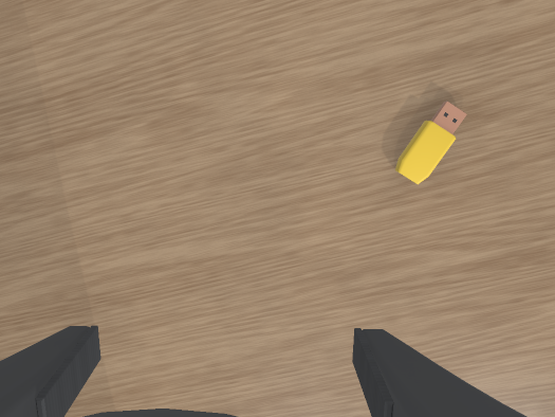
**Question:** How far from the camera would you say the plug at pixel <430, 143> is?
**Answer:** 218 mm.

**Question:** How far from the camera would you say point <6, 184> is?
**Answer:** 234 mm.

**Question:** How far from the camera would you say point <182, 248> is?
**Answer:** 241 mm.

